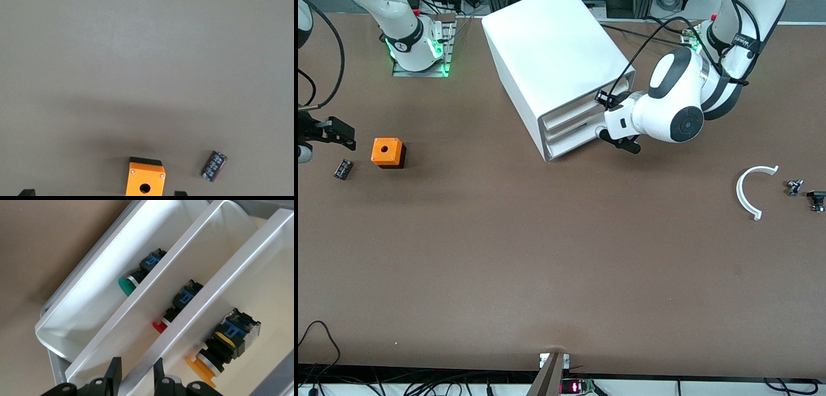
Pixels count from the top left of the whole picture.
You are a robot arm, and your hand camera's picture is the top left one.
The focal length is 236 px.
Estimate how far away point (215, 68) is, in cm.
47.9
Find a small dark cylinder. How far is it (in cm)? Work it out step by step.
Pixel: (214, 166)
Edge pixels: (205, 179), (221, 153)
Apparent span = √((221 − 205)² + (179 − 153)²) = 31 px
True span ≈ 6.5 cm
Depth = focal length × true span ÷ apparent span = 236 × 6.5 ÷ 31 = 49.5 cm
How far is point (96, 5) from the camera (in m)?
0.462
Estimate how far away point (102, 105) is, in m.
0.502
